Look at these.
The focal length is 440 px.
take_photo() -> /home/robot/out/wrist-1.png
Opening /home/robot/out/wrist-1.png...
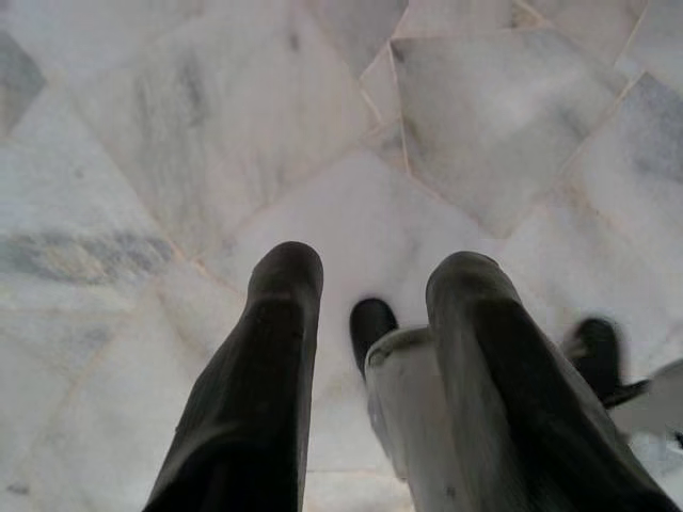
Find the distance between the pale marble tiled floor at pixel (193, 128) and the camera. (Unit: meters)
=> Its depth is about 0.647 m.
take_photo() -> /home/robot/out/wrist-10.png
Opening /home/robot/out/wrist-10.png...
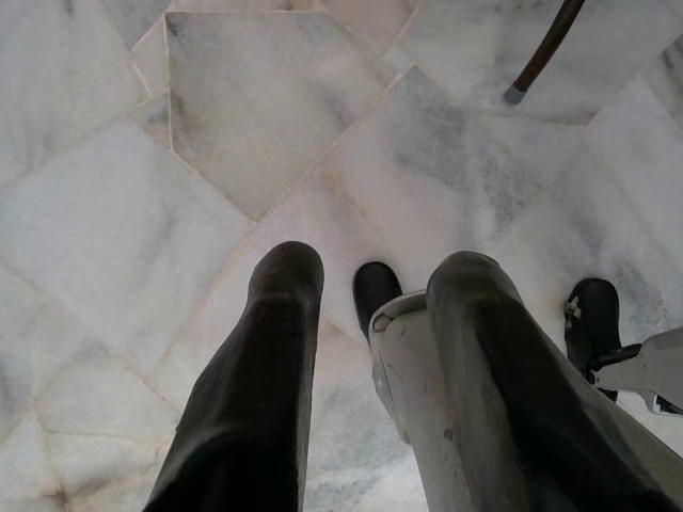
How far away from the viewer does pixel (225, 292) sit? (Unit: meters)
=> Close to 0.637 m.
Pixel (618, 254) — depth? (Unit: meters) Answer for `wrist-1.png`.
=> That's 0.627 m.
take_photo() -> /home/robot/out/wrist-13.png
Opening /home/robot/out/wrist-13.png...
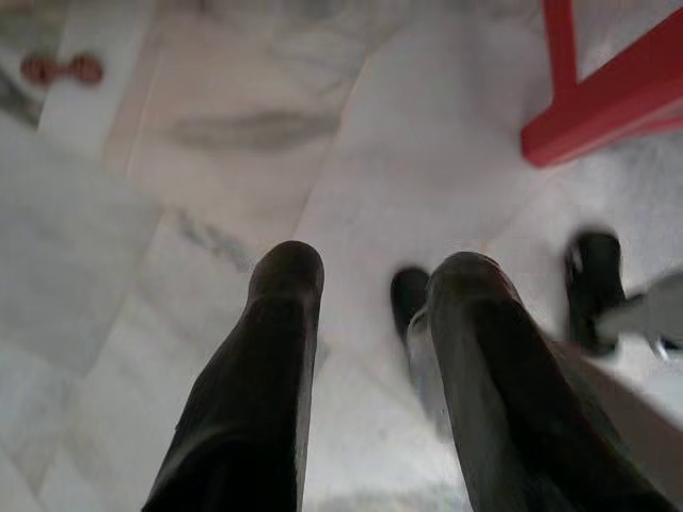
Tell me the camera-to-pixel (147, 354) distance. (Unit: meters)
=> Roughly 0.666 m.
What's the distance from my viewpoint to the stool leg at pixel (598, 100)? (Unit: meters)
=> 0.442 m from the camera.
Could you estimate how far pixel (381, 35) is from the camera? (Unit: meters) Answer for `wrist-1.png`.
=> Pixel (381, 35) sits about 0.648 m away.
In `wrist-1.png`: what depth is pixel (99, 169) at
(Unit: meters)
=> It's about 0.649 m away.
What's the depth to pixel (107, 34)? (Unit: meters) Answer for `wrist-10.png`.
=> Looks like 0.648 m.
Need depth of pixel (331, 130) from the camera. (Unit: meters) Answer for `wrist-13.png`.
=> That's 0.627 m.
